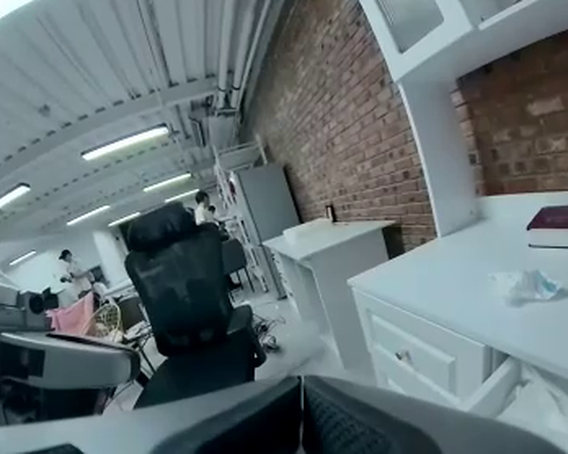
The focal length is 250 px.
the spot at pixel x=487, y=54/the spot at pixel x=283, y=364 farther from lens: The spot at pixel x=283, y=364
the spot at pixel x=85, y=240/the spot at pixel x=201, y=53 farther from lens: The spot at pixel x=85, y=240
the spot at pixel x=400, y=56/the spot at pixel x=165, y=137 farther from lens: The spot at pixel x=165, y=137
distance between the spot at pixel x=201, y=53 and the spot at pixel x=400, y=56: 2.62 m
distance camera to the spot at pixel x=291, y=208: 2.79 m
